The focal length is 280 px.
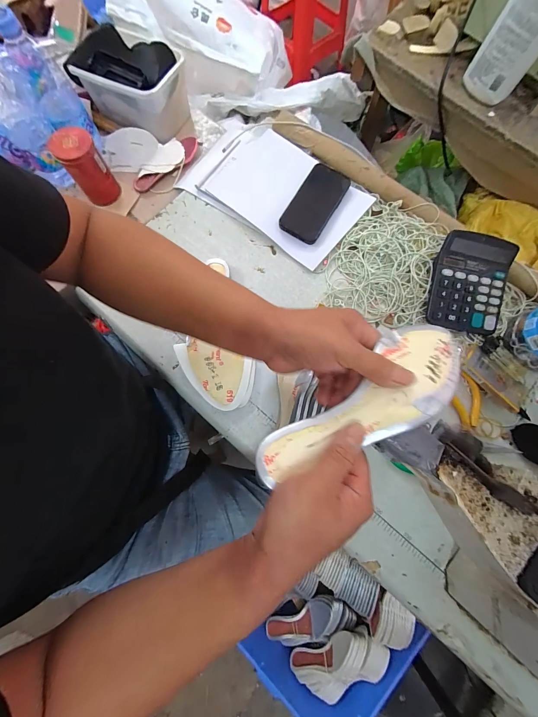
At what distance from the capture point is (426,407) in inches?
9.63

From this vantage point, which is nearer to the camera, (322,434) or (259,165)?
(322,434)

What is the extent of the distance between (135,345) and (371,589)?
0.921 m

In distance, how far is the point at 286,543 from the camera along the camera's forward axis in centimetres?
19.8

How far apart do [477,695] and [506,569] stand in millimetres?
1158

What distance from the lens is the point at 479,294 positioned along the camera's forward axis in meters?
0.432

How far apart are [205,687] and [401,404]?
130.4cm

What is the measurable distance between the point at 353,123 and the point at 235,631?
139.4 centimetres

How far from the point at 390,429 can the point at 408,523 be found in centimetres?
24.4

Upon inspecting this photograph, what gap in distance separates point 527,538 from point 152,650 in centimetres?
30.9

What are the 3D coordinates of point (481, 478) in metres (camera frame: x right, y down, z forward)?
(0.179, 0.101, 0.233)

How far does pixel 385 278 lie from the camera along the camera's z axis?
458 mm

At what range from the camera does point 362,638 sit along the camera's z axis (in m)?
0.794

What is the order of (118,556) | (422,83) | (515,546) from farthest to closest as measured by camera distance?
1. (422,83)
2. (118,556)
3. (515,546)

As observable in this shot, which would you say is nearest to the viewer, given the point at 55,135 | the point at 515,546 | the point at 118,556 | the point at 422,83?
the point at 515,546

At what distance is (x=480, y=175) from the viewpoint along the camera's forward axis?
761 millimetres

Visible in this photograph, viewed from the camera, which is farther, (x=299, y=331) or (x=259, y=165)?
(x=259, y=165)

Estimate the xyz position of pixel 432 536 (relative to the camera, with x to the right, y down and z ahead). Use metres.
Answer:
(0.228, 0.248, 0.386)

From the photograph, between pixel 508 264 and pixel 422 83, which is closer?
pixel 508 264

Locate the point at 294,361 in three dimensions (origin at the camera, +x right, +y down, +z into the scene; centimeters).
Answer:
(2.4, 0.3, 25.7)

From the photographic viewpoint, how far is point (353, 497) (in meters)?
0.219

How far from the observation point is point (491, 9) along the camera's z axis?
0.581m

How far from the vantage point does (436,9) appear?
677 millimetres
